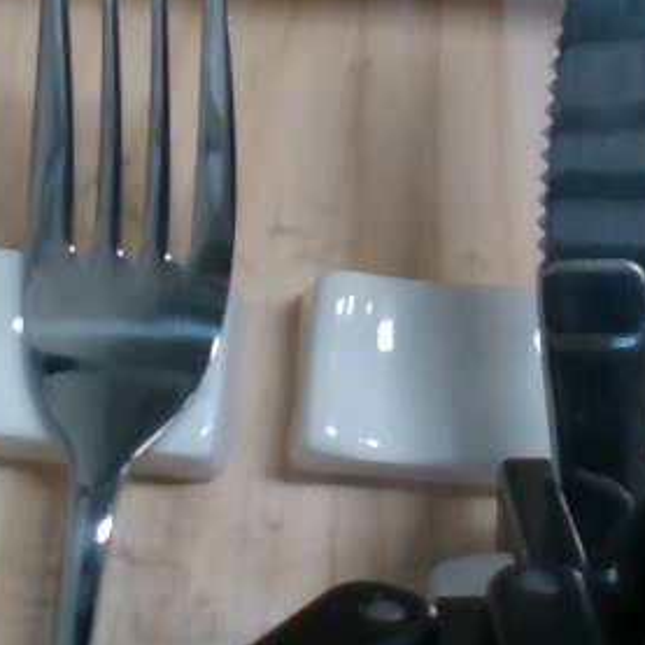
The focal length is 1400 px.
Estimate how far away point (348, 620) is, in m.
0.135
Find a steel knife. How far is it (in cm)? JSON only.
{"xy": [611, 108], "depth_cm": 17.1}
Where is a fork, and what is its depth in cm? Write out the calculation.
Position in the image: (129, 268)
Opposite edges: (21, 351), (209, 364)
Size in the image = √((209 - 21)² + (364 - 351)²) = 188 px
Real size ≈ 2.9 cm
Depth = focal length × real size / size in the image = 1400 × 2.9 / 188 = 21.6 cm
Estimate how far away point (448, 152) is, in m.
0.251
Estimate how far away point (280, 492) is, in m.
0.230
